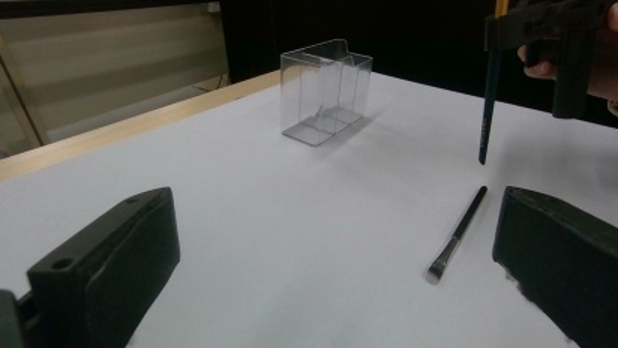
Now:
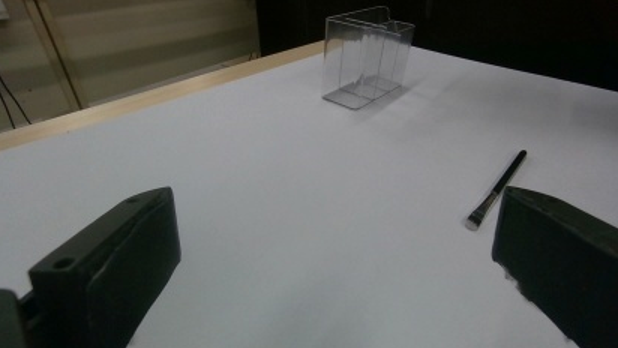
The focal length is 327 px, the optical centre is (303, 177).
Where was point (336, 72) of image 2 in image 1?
[295, 108]
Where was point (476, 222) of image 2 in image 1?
[437, 274]
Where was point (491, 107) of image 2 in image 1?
[452, 137]
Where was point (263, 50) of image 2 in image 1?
[232, 73]
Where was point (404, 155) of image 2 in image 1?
[365, 196]
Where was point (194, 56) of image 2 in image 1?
[161, 79]
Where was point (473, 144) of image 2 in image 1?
[435, 181]
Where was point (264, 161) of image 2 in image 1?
[216, 210]
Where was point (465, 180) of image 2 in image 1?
[427, 223]
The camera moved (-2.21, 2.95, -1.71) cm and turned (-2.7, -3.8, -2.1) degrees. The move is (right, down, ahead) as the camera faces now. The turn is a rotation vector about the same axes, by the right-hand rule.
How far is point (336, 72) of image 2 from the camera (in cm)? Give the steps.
Match in image 1: (295, 108)
Lens distortion: small
Corrected for the turn = (295, 108) rotated by (2.7, 3.8, 2.1) degrees = (320, 92)
Parallax in y = 92 − 72 = 20 px
Pixels from centre = 92 − 177 = -85 px
Depth = (focal length × move down − pixels from centre × move ahead) ÷ parallax = (327 × 2.95 − (-85) × (-1.71)) ÷ 20 = (964.65 − 145.35) ÷ 20 = 819.3 ÷ 20 = 41.0 cm
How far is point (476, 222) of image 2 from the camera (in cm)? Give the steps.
Match in image 1: (437, 274)
Lens distortion: small
Corrected for the turn = (437, 274) rotated by (2.7, 3.8, 2.1) degrees = (458, 265)
Parallax in y = 265 − 222 = 43 px
Pixels from centre = 265 − 177 = 88 px
Depth = (focal length × move down − pixels from centre × move ahead) ÷ parallax = (327 × 2.95 − 88 × (-1.71)) ÷ 43 = (964.65 − (-150.48)) ÷ 43 = 1115.13 ÷ 43 = 25.9 cm
